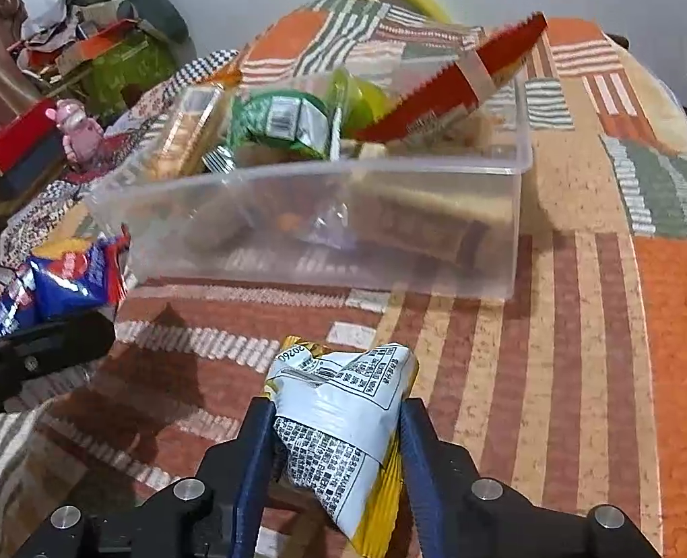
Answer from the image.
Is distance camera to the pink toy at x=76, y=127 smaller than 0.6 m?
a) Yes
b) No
b

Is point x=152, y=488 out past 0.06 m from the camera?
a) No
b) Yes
b

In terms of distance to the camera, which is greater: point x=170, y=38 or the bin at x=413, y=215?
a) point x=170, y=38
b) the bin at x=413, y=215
a

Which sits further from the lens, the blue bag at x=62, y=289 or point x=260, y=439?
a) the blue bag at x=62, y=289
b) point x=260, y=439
a

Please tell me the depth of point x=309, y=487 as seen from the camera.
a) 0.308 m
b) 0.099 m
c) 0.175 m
b

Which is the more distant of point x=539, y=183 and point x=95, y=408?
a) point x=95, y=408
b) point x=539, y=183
b

